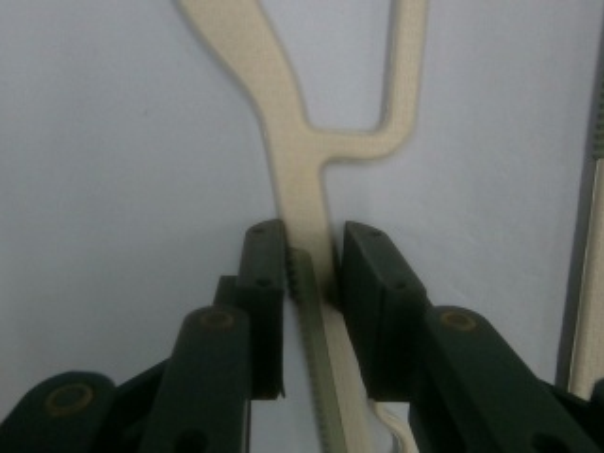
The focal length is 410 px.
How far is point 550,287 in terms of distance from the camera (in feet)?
0.318

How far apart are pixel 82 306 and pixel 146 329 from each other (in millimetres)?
16

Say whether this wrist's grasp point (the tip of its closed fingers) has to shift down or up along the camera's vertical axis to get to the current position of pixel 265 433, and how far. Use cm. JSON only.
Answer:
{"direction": "down", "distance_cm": 4.3}

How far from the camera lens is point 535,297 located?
3.83 inches

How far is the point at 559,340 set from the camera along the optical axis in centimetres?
9.9

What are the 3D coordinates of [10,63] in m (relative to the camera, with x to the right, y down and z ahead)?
(-0.062, -0.035, 0.083)

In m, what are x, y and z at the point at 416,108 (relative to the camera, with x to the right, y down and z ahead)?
(0.024, -0.025, 0.089)

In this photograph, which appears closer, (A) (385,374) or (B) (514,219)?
(A) (385,374)

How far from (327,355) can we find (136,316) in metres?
0.045

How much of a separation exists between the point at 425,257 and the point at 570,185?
3.5cm

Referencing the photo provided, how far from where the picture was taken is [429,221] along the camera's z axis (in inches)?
3.67

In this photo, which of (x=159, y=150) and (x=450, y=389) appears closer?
(x=450, y=389)

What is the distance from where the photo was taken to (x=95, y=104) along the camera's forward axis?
0.085 meters

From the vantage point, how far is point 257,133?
0.288ft

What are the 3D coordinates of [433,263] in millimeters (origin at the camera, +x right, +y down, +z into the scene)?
(30, 8, 95)

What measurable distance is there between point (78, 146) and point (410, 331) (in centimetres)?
7.7

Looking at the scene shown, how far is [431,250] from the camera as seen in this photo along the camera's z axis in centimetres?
9.5

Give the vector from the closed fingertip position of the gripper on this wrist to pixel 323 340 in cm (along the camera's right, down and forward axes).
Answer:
(0.4, 1.9, -1.9)

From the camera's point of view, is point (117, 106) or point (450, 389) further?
point (117, 106)

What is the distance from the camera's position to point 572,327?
99 millimetres

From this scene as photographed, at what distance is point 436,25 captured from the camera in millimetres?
87

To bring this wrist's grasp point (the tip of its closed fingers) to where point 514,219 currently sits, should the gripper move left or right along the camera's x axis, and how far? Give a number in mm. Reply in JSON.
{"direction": "right", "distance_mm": 46}

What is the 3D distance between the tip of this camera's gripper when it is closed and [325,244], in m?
0.021

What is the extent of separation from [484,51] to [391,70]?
0.065ft

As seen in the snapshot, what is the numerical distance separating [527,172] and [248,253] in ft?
0.209
